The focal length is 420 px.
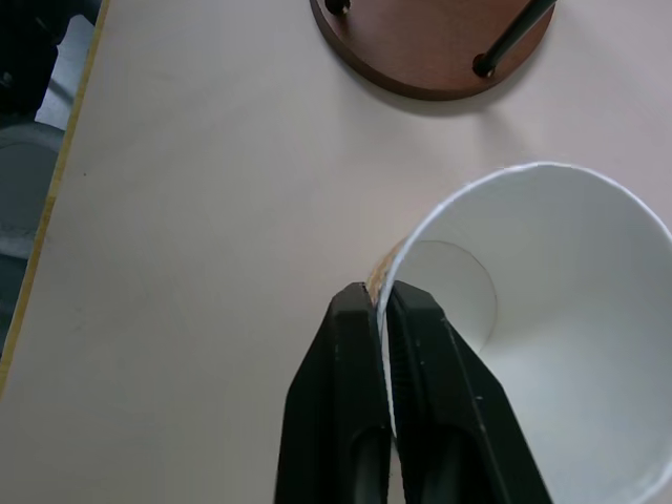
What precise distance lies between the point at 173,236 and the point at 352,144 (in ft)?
0.27

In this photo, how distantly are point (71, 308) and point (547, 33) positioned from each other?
0.24 metres

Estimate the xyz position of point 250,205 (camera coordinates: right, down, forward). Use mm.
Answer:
(-32, -19, 167)

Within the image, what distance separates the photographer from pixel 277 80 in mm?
173

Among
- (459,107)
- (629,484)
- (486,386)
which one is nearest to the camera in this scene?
(486,386)

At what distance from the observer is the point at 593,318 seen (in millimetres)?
116

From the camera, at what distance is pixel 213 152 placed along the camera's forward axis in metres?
0.17

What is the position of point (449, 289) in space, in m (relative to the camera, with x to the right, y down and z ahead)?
(0.043, 0.013, 0.148)

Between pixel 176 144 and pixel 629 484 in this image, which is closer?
pixel 629 484

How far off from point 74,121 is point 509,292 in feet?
0.59

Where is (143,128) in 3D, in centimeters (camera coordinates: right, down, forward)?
(-7.6, -5.0, 16.6)

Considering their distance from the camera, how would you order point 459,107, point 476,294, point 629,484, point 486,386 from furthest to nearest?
point 459,107 → point 476,294 → point 629,484 → point 486,386

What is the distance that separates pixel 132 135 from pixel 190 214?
40 millimetres

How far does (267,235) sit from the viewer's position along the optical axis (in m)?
0.17

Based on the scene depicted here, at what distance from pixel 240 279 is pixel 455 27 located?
142 mm

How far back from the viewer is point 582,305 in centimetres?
11.9

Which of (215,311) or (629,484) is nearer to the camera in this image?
(629,484)

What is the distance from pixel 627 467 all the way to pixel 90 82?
214mm

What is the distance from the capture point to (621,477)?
0.09 m

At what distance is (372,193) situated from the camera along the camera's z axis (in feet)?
0.57

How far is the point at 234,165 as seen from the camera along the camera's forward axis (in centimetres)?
16.8

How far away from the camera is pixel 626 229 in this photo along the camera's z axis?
94 millimetres
